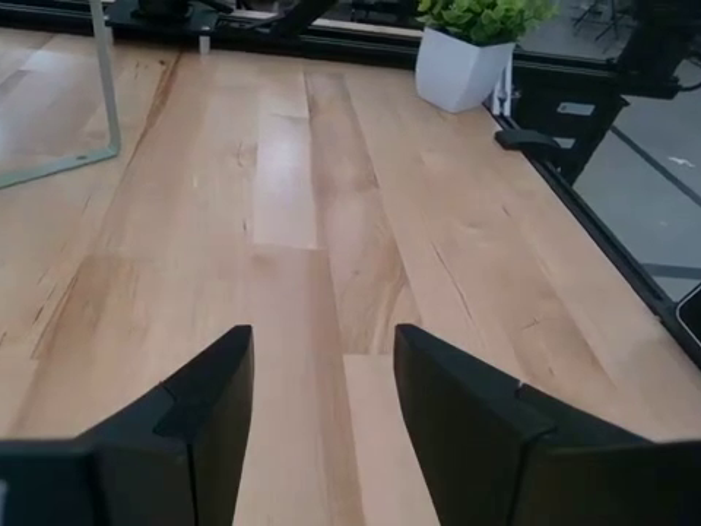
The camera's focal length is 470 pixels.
From the potted plant near x=473, y=31, how far is the white pot near x=460, y=67? (in cm) Format: JSON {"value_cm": 3.3}
Quick check: width of the white pot? (in cm) Format: JSON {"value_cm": 8.1}
